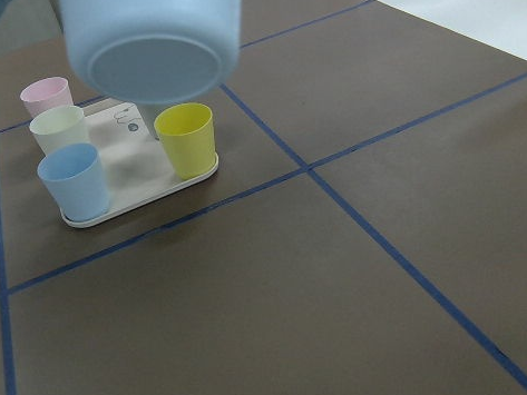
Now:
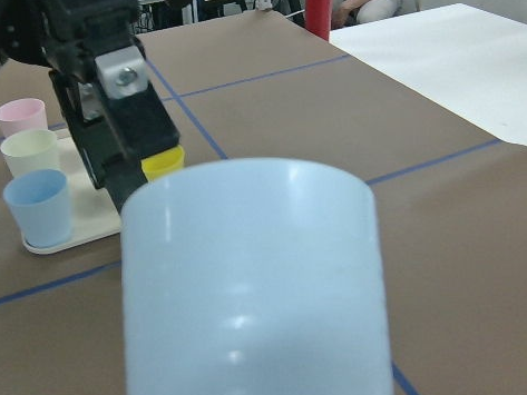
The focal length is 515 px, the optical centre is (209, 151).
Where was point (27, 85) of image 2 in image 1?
[48, 66]
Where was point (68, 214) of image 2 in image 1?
[104, 186]
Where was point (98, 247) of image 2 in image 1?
[137, 216]
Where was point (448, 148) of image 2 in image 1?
[488, 82]
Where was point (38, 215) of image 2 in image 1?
[74, 189]
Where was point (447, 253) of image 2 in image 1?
[497, 187]
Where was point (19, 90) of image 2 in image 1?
[42, 73]
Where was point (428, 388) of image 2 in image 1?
[490, 324]
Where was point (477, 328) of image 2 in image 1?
out of view
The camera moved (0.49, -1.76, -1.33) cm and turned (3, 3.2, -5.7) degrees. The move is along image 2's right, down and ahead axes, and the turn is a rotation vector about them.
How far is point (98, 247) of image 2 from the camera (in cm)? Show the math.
Same point in image 1: (137, 216)
Lens distortion: small
Without the rotation = (137, 216) rotated by (-3, -3.2, 5.7) degrees = (99, 235)
Disparity in y = 235 − 247 = -12 px
Pixels from centre = 235 − 151 = 84 px
Depth = (focal length × move down − pixels from centre × move ahead) / disparity = (515 × (-1.76) − 84 × (-1.33)) / (-12) = (-906.4 − (-111.72)) / (-12) = -794.68 / (-12) = 66.2 cm
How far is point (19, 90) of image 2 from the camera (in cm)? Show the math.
Same point in image 1: (42, 73)
Lens distortion: small
Without the rotation = (42, 73) rotated by (-3, -3.2, 5.7) degrees = (18, 81)
Disparity in y = 81 − 90 = -9 px, too small to triangulate
Depth by eye ≈ 109.5 cm
